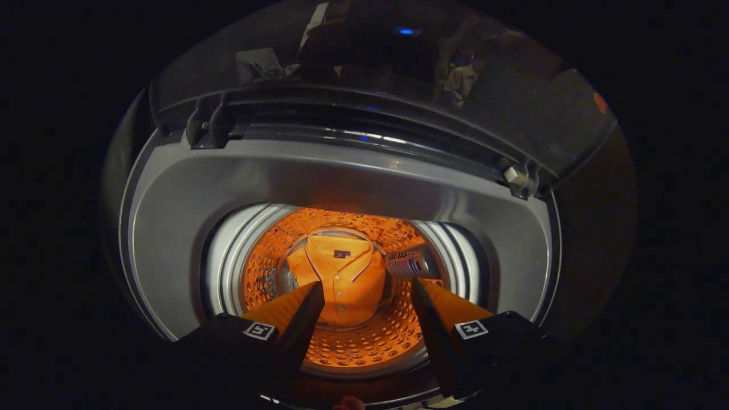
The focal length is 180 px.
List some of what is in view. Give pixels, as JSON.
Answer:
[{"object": "folded orange collared shirt", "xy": [342, 279]}, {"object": "small ribbed silver-and-blue fitting", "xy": [407, 263]}, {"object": "grey top-loading washing machine", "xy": [188, 228]}, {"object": "perforated metal drum", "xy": [370, 341]}]

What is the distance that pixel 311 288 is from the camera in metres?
0.136

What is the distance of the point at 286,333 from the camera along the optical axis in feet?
0.214

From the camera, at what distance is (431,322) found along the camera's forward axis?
8.3cm

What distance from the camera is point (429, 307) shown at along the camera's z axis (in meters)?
0.100

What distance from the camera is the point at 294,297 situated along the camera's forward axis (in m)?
0.114
